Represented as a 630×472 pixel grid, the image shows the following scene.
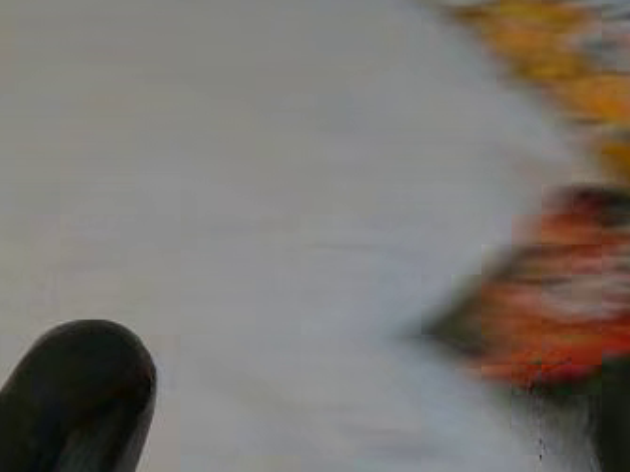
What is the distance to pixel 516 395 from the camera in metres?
0.34

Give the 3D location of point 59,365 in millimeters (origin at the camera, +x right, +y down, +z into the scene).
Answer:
(-29, 15, 86)

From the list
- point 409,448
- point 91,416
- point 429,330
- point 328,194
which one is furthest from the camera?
point 328,194

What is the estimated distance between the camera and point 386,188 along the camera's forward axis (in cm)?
52.5

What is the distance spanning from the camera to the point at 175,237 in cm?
44.7

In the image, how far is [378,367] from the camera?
0.36 meters

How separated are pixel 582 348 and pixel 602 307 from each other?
2.6 centimetres

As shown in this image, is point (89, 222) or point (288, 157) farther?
point (288, 157)

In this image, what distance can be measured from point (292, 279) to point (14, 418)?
0.35 meters

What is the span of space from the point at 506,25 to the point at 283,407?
0.66 meters

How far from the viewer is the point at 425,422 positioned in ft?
1.10

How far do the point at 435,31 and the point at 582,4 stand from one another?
0.755 feet

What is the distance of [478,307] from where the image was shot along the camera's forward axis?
0.40m

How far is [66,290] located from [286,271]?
0.386ft

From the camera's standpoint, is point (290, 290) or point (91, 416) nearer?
point (91, 416)

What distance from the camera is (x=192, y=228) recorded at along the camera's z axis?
0.46m

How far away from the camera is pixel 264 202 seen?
19.46 inches

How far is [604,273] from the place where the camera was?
371 mm

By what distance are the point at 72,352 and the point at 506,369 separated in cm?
29.4

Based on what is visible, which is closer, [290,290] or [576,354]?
[576,354]

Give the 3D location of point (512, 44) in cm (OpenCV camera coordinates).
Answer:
(20.8, -20.0, 82.2)

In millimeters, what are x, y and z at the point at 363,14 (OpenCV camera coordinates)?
(56, -251, 898)

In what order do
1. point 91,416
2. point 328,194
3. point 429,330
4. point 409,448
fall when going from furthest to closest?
1. point 328,194
2. point 429,330
3. point 409,448
4. point 91,416
